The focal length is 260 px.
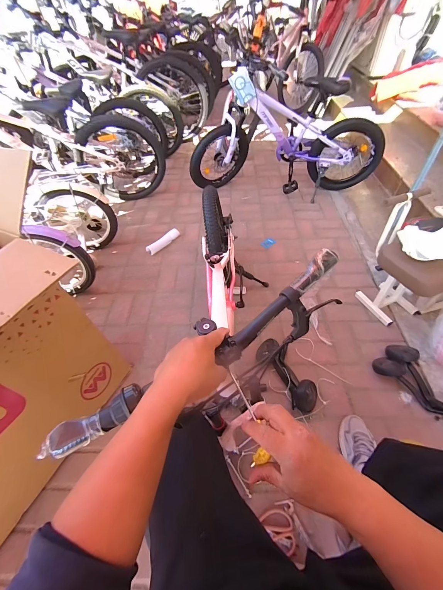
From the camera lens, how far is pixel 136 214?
68.31 inches

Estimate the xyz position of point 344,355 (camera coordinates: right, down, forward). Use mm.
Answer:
(501, 248, 1068)

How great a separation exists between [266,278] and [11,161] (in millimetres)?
1068

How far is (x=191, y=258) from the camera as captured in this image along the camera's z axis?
1.446 meters

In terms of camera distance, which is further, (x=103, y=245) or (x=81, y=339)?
(x=103, y=245)

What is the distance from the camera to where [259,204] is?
68.19 inches

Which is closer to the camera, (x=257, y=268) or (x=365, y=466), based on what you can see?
(x=365, y=466)

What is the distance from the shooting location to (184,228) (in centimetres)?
165.1

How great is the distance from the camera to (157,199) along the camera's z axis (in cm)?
183.7

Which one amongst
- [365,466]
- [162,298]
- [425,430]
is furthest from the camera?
[162,298]

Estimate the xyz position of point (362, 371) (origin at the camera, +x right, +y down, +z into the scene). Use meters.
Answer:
(0.547, 0.298, 1.017)

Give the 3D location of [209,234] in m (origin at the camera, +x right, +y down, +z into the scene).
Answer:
(-0.045, -0.226, 0.972)

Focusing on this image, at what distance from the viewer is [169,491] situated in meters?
0.477

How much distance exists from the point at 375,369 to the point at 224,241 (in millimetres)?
786

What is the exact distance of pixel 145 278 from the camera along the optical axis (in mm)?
1367

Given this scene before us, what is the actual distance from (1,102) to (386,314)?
7.493ft

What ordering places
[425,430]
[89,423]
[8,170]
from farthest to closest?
[425,430], [8,170], [89,423]

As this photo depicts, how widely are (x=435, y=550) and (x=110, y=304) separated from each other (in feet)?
4.124

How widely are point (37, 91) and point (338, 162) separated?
2074 mm

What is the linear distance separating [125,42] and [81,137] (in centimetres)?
99.9

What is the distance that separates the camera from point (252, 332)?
0.444 metres

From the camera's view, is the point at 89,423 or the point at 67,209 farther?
the point at 67,209

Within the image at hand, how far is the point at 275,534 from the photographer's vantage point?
72.2cm
